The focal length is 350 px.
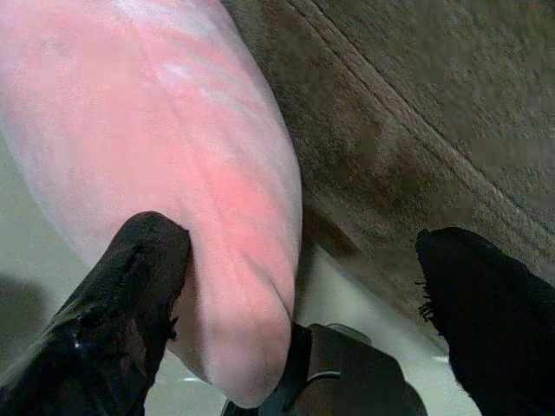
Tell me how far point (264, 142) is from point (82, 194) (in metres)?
0.06

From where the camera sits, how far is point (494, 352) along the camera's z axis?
7.1 centimetres

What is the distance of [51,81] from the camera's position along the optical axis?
0.391ft

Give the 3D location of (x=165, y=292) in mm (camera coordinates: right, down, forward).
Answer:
(-25, 20, 79)

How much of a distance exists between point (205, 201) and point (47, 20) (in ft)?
0.29

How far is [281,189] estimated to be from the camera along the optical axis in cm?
13.0

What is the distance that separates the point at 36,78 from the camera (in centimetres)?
12.0

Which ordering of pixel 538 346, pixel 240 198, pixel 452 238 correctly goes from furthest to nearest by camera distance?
pixel 240 198, pixel 452 238, pixel 538 346

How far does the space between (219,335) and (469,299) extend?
6.7 centimetres

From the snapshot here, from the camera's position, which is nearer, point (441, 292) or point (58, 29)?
point (441, 292)

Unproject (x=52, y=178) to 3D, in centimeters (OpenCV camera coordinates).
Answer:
(-7.8, -0.9, 12.1)

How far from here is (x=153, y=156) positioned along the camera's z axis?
0.362ft

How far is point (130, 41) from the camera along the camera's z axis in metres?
0.12

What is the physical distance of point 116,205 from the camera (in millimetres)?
109

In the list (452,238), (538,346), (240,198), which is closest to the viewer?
(538,346)

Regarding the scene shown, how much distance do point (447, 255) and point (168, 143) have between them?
8.7 cm

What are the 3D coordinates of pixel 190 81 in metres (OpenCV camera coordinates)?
(-0.031, -0.044, 0.124)

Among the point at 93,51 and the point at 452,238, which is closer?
the point at 452,238

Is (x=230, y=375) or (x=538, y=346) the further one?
(x=230, y=375)

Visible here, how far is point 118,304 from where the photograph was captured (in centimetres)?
6.2

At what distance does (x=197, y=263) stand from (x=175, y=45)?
8.0cm

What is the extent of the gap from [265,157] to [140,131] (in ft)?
0.14

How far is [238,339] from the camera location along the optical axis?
0.10 m
